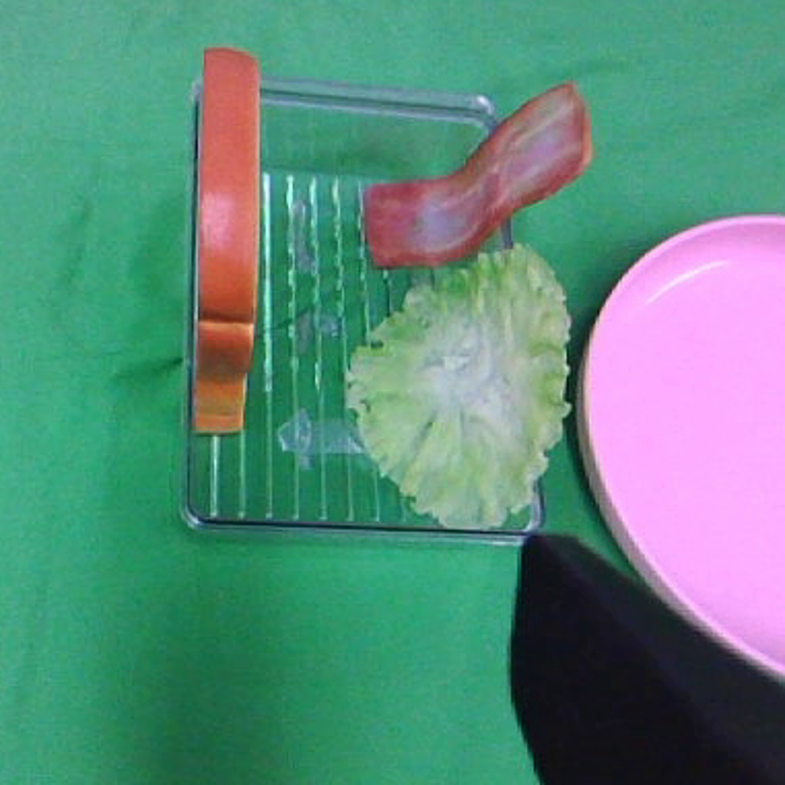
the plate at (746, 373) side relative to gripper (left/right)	Right.
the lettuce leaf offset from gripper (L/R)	Right by 9.4 cm.
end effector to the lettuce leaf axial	29.1 cm.
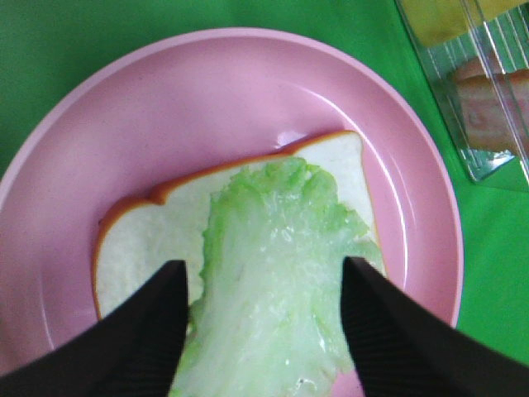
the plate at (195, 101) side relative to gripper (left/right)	Left.
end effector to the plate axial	8.1 cm.
